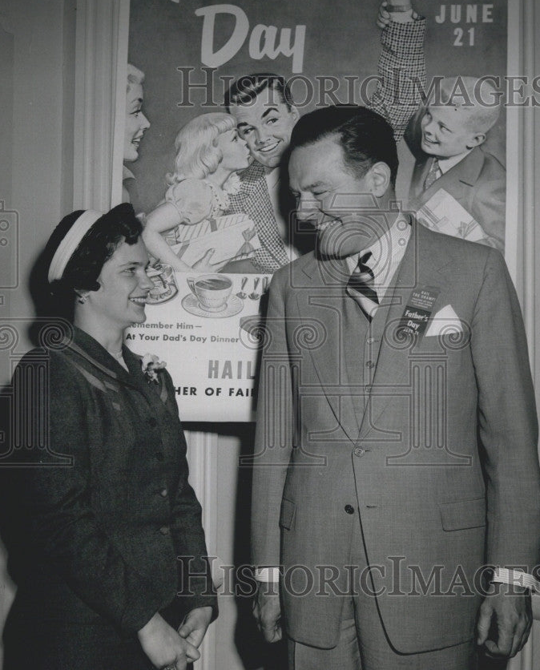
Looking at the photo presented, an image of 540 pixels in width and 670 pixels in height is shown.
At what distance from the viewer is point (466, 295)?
1.87 meters

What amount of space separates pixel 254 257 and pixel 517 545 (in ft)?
3.38

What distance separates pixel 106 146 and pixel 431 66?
948mm

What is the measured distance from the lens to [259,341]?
2104 mm

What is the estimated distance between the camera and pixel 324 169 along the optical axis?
1984 mm

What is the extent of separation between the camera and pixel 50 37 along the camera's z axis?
2.12 m

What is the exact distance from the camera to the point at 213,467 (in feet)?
7.06

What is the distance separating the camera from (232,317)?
2.11m

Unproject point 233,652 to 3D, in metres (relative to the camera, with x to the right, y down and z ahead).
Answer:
(-0.11, 0.93, 2.16)

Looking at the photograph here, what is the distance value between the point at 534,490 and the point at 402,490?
1.05 feet

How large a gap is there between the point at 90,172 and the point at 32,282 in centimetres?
36

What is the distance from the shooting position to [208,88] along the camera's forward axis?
211cm

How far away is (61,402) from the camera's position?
1.95 m

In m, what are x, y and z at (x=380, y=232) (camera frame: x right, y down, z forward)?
(0.29, -0.27, 1.96)

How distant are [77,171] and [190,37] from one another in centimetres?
50

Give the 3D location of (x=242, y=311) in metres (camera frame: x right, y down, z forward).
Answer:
(-0.08, -0.07, 2.11)

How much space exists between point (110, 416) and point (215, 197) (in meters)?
0.69

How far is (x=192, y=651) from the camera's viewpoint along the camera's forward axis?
202cm
